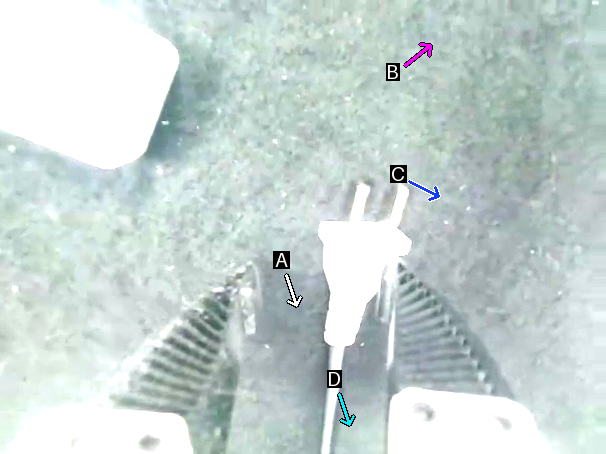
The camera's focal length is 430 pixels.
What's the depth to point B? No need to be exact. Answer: The camera is separated from point B by 117 mm.
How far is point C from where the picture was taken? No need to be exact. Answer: Along the camera's viewing axis, point C is 131 mm out.
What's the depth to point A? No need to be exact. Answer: From the lens, point A is about 134 mm away.
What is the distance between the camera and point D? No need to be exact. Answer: The picture puts point D at a depth of 150 mm.
